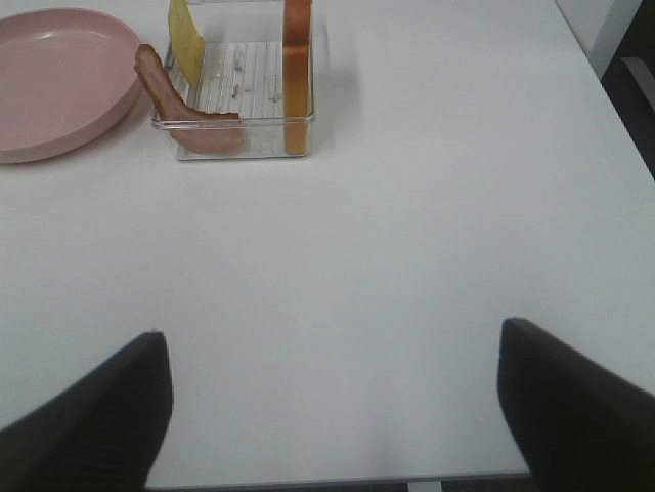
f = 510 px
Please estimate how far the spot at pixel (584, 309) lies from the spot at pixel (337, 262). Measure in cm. 18.1
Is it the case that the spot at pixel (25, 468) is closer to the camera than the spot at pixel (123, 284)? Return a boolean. True
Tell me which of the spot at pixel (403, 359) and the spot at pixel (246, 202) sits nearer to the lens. spot at pixel (403, 359)
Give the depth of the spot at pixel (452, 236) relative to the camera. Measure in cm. 40.8
